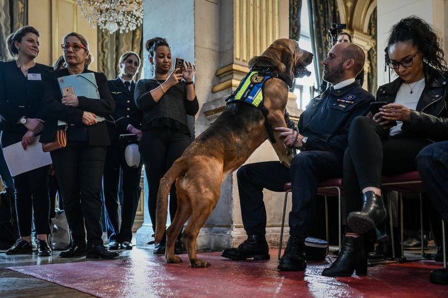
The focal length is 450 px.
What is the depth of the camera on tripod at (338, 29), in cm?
421.9
